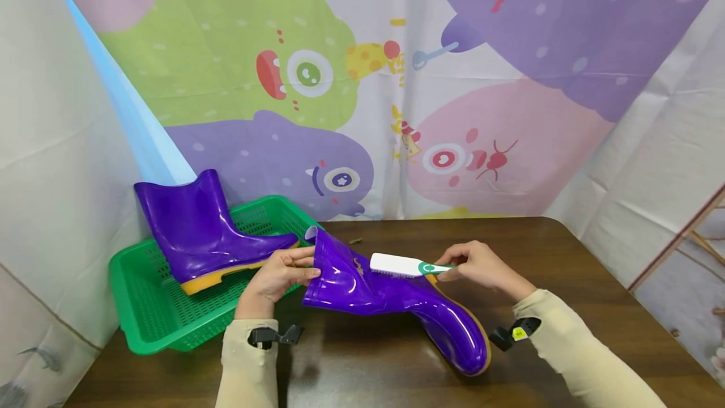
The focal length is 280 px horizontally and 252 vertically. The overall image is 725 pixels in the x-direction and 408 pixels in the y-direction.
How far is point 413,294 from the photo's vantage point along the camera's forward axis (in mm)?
466

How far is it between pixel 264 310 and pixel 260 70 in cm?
44.3

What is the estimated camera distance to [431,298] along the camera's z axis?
46.3cm

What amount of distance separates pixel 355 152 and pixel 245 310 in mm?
389

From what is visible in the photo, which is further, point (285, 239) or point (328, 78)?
point (285, 239)

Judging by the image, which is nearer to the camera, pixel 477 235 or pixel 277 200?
pixel 277 200

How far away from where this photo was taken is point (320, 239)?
1.506 ft

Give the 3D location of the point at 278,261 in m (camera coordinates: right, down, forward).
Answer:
(-0.133, 0.096, 0.438)

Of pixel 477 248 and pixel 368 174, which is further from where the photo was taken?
pixel 368 174

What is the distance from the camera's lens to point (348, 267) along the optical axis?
1.464 ft

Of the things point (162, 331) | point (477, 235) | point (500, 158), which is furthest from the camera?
point (477, 235)

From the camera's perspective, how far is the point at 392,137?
0.591m

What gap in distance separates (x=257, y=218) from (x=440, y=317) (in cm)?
47.5

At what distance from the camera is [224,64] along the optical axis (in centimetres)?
47.8

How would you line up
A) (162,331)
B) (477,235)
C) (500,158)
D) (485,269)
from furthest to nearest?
(477,235), (500,158), (162,331), (485,269)

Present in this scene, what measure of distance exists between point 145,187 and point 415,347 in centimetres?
62.0

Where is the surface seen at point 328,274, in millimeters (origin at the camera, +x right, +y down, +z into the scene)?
(-57, 118, 438)

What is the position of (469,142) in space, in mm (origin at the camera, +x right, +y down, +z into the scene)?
(213, -142, 585)

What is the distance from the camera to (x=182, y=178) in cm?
63.9

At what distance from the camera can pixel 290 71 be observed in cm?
48.5

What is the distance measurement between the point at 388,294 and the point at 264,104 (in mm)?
442

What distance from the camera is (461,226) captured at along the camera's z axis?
802mm

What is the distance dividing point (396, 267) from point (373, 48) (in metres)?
0.411
